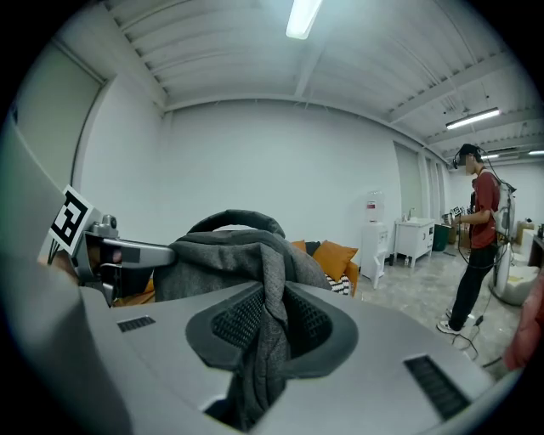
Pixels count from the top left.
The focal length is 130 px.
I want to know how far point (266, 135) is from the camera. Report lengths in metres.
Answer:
1.8m.
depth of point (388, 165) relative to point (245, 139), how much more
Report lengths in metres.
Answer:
0.4m.
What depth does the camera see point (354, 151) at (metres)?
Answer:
2.0m.
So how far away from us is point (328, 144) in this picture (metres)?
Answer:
2.0m.
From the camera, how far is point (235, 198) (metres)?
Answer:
1.8m.
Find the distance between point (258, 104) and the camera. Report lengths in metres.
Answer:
1.8m.
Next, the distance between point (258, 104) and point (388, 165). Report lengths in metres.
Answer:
2.9m.
